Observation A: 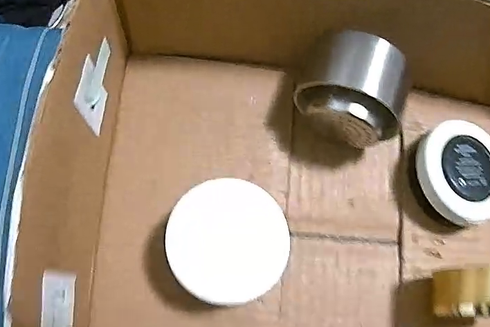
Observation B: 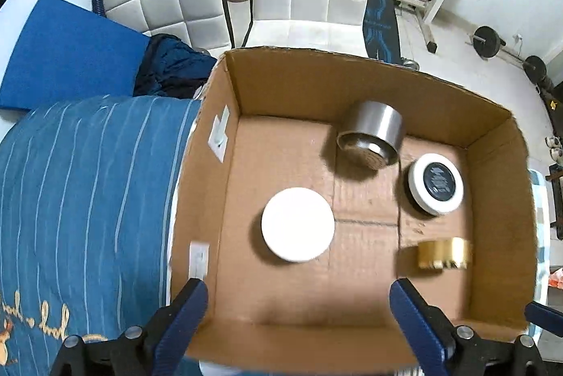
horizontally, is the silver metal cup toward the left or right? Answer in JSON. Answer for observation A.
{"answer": "right"}
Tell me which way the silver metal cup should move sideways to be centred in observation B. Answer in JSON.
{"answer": "left"}
